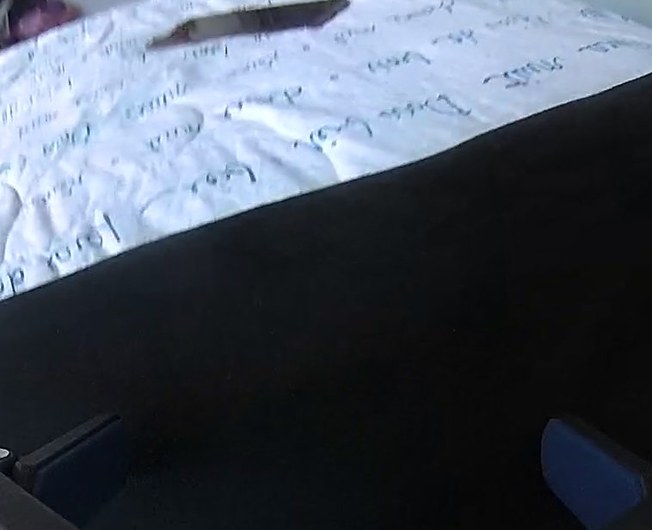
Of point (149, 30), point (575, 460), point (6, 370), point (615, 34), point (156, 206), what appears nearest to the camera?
point (575, 460)

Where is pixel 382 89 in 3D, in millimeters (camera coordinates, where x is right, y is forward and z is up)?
(25, 282, 79)

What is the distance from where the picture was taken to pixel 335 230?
0.206m

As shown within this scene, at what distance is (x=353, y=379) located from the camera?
16.1 centimetres

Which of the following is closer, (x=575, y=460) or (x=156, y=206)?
(x=575, y=460)

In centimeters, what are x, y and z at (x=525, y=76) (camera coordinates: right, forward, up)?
(9.0, 27.2, 8.5)

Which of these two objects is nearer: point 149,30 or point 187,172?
point 187,172

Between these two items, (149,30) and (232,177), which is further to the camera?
(149,30)

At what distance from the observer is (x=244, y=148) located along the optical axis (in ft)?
0.864

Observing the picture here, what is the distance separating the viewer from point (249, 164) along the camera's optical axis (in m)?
0.249

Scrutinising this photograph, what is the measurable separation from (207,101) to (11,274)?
0.140m

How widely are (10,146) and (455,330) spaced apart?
0.294m

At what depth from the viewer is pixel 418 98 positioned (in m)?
0.268

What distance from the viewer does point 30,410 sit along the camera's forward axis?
170 mm

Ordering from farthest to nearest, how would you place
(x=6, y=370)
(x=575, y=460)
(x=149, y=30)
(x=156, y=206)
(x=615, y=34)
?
(x=149, y=30), (x=615, y=34), (x=156, y=206), (x=6, y=370), (x=575, y=460)

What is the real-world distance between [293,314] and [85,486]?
0.083 meters

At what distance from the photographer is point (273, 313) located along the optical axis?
182mm

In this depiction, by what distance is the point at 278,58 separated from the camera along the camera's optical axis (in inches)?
13.84

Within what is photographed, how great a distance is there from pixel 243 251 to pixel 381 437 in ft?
0.277

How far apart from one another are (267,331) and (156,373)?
3.3cm

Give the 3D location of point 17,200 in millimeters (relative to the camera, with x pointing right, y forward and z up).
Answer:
(-144, 274, 30)

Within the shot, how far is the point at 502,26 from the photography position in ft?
1.065

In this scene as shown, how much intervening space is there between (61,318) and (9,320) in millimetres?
23
